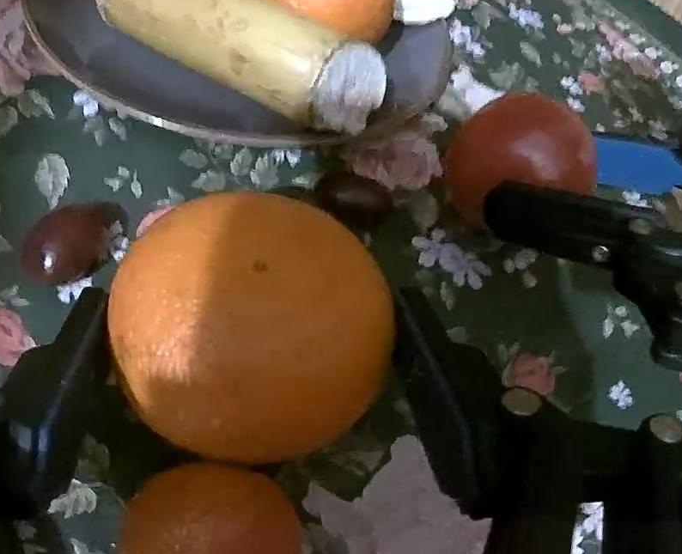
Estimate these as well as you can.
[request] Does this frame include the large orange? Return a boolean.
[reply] True
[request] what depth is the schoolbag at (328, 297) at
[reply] I can't tell, because I don't see any schoolbag.
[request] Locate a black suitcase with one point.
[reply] No black suitcase in view, so I can't say.
